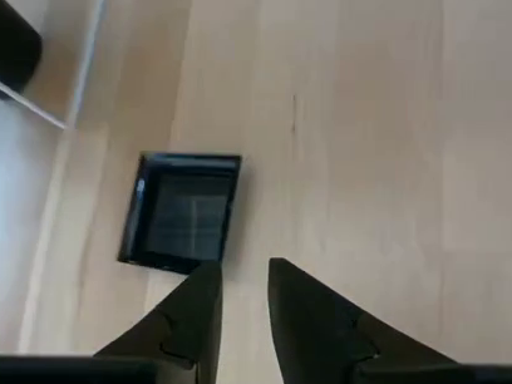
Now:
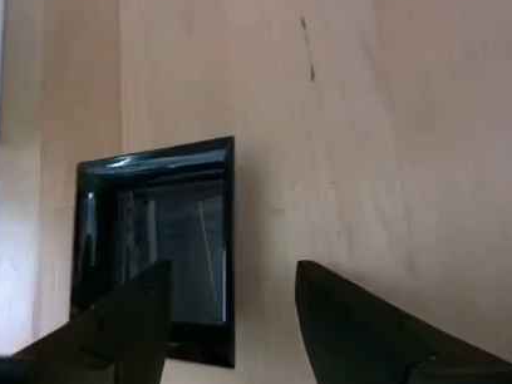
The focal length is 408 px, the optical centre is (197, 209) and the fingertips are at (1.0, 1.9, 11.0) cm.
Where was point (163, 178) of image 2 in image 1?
[194, 171]
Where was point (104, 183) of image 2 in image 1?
[155, 168]
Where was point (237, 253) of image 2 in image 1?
[228, 241]
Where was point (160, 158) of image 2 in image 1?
[196, 159]
